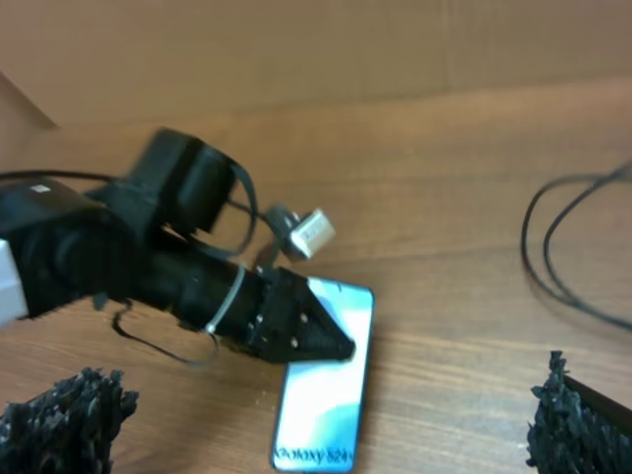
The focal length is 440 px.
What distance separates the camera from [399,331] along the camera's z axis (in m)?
0.460

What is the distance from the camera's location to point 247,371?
0.494 meters

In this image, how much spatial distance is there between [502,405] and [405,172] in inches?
12.17

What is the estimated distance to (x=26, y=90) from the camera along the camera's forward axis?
875 millimetres

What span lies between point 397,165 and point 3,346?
622 mm

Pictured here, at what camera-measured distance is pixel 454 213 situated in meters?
0.517

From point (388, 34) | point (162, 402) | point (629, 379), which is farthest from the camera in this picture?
point (388, 34)

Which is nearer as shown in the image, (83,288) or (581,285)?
(83,288)

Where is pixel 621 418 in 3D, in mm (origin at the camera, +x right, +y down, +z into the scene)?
(50, 30, 69)

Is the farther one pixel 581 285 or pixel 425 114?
pixel 425 114

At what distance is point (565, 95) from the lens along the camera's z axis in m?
0.558

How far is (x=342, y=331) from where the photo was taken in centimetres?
37.6

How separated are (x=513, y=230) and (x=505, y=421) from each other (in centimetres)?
20.4

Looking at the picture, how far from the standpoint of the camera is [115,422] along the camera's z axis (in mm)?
95

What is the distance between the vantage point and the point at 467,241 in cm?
49.1

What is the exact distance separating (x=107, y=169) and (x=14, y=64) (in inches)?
10.42

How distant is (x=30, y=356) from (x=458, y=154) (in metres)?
0.648

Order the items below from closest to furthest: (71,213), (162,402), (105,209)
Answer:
1. (71,213)
2. (105,209)
3. (162,402)

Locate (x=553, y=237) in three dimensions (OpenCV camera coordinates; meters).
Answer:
(0.258, 0.001, 0.459)

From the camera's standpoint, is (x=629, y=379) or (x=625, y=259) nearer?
(x=629, y=379)

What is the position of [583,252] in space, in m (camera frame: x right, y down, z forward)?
(0.279, 0.016, 0.440)

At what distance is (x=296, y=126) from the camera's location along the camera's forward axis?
69.9 cm

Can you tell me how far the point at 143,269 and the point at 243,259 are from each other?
0.285m
